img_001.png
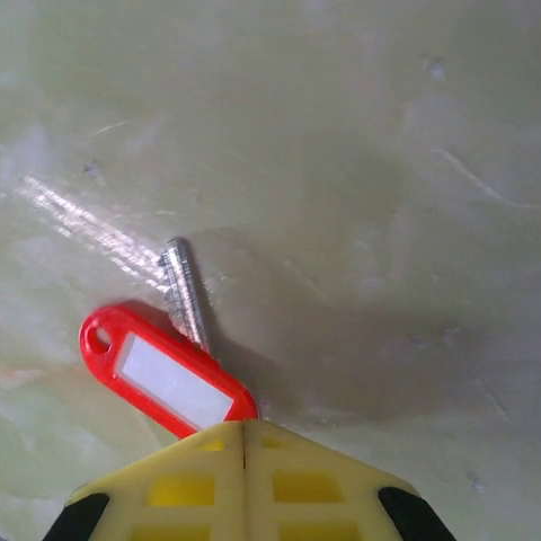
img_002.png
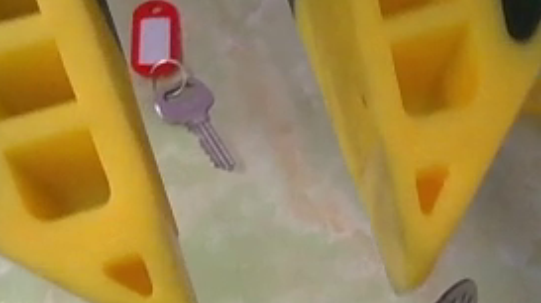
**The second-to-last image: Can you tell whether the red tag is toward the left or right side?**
left

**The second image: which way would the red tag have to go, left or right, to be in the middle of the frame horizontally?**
right

